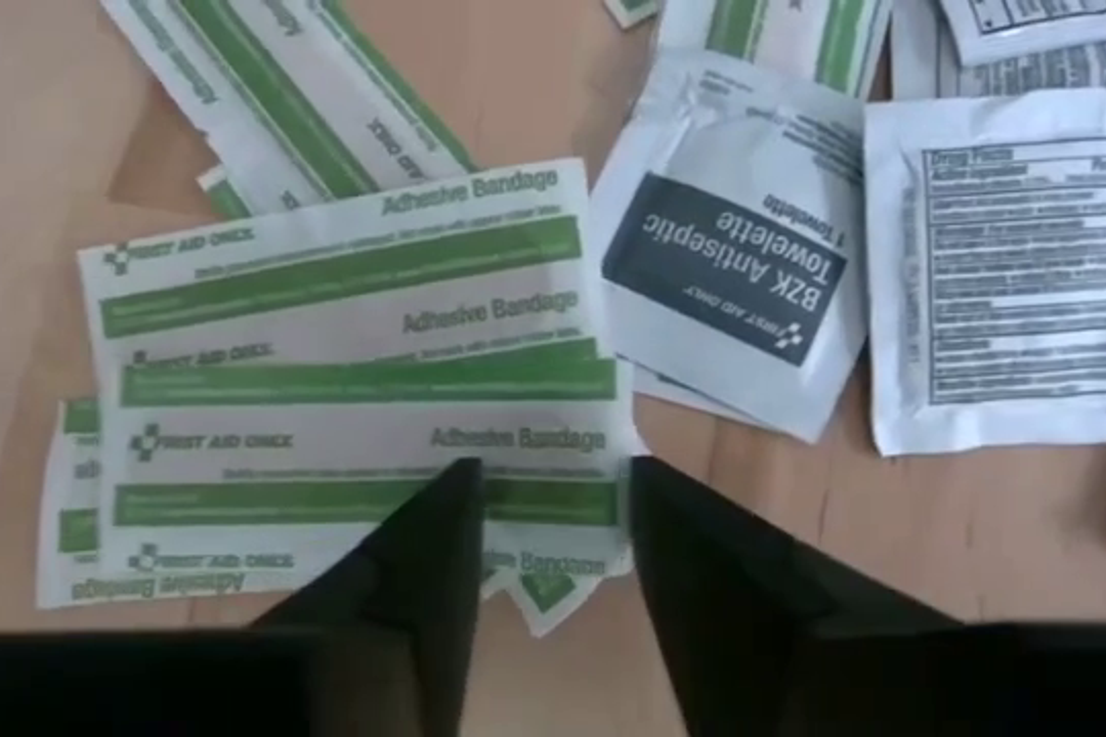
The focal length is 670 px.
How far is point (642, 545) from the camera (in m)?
0.09
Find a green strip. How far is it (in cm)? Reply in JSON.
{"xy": [277, 95], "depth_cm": 8.9}
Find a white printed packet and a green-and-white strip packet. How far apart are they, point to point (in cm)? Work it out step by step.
White printed packet: pixel (1006, 175), depth ~ 8.9 cm
Green-and-white strip packet: pixel (322, 132), depth ~ 8.7 cm
Gap across the image ~ 9.2 cm
Depth gap = 8.9 - 8.7 = 0.2 cm
Total distance = sqrt(gap across the image**2 + depth gap**2) = sqrt(9.2**2 + 0.2**2) = 9.2 cm
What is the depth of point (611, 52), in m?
0.09
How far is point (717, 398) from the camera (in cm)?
8.4
